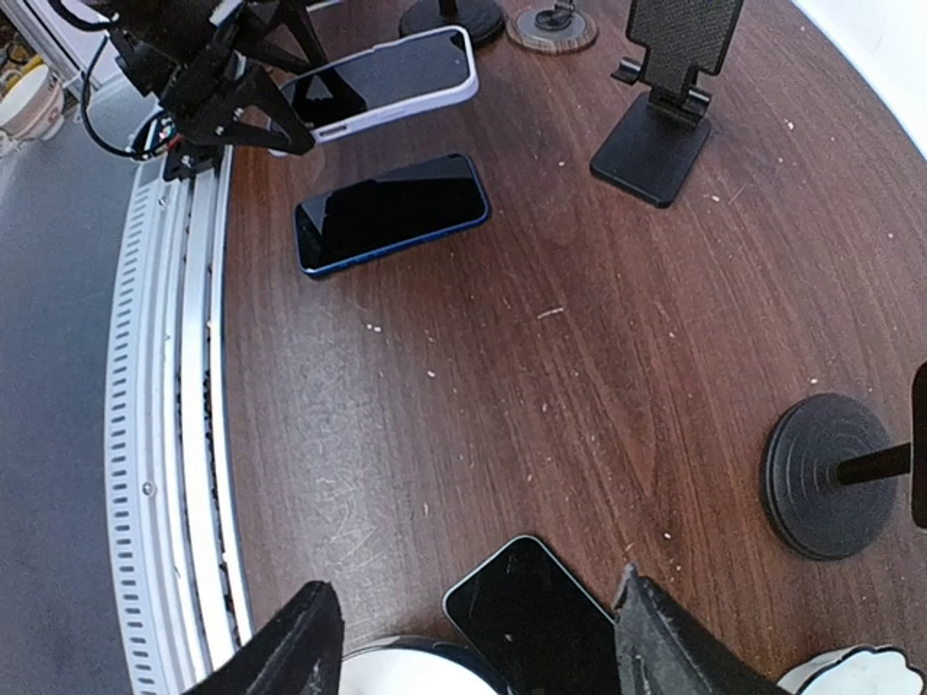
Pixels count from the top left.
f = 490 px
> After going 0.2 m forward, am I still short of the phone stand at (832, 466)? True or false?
False.
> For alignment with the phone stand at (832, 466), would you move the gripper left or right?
right
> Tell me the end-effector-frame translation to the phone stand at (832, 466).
Right: 0.227 m; down: 0.084 m; forward: 0.134 m.
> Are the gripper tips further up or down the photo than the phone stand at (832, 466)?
Down.
